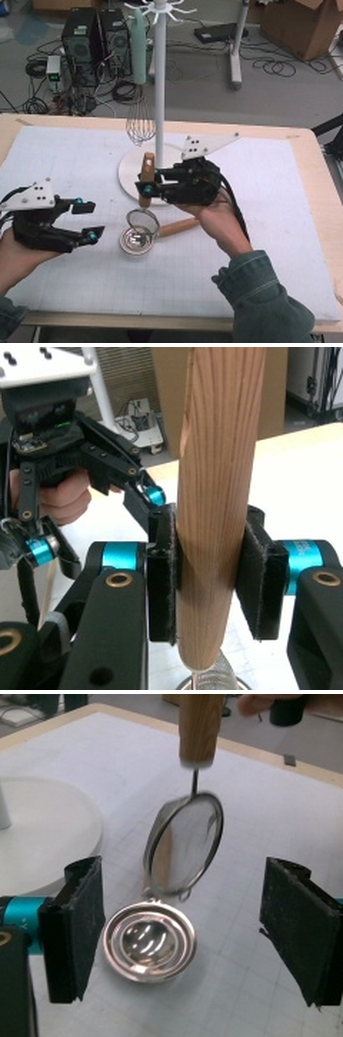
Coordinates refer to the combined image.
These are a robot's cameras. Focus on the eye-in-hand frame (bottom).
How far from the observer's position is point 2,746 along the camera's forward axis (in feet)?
1.521

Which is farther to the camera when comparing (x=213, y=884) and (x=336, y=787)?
(x=336, y=787)

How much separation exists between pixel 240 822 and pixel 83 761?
0.249 m

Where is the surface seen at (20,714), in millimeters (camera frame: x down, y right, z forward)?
(-1024, -1025, 2032)

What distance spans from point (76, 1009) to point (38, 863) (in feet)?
0.459

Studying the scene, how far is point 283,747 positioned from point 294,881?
8.472ft

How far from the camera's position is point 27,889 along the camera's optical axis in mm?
260

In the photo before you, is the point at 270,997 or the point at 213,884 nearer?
the point at 270,997

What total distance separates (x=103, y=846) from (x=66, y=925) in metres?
0.268

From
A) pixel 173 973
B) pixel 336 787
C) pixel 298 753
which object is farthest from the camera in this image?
pixel 298 753

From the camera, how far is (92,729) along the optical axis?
55.0 cm

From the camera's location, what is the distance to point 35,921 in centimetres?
7.3

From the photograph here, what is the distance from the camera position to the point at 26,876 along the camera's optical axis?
27.1cm

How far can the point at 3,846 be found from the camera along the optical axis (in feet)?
0.962

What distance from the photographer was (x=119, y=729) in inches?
22.29

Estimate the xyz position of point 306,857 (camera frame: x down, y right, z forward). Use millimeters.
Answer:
(-9, 155, 366)

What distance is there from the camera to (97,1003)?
0.699ft
